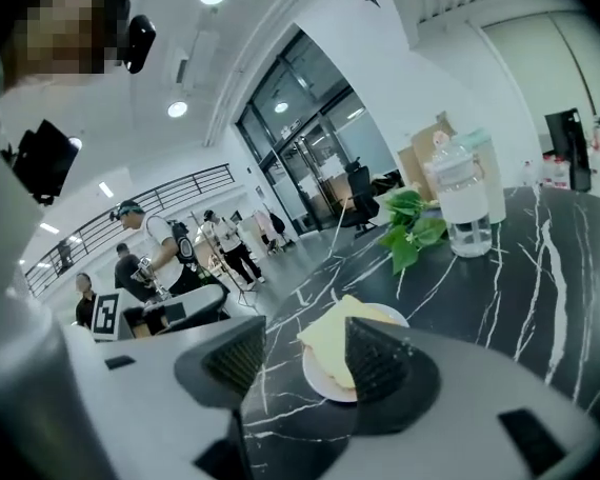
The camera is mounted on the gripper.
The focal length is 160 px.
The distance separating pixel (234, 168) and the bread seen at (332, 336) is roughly twenty feet.
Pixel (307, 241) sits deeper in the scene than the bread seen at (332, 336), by fourteen feet.
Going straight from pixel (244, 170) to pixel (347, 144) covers eleven feet.
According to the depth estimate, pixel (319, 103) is nine feet from the camera.
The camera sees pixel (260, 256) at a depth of sixteen feet.
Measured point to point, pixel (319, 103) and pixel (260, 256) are fourteen feet apart.
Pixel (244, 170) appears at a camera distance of fifteen feet.
